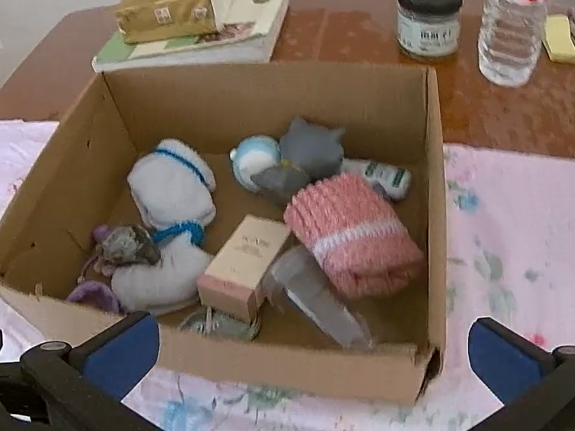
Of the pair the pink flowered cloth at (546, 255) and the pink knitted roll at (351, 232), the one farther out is the pink flowered cloth.
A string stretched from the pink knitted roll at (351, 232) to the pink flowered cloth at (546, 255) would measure 17.1 cm.
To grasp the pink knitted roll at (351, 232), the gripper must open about 8.7 cm.
